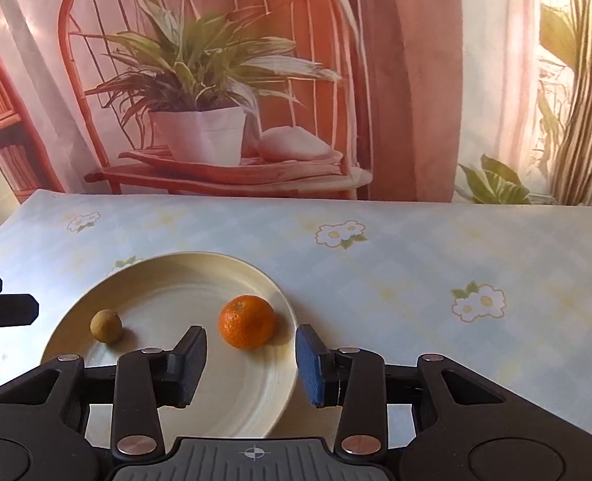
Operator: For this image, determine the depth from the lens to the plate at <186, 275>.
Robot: About 0.307 m
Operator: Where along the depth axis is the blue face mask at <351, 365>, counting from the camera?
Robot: I can't find the blue face mask in this picture.
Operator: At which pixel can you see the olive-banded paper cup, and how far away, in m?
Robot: I'd need a view that shows the olive-banded paper cup, and this one doesn't.
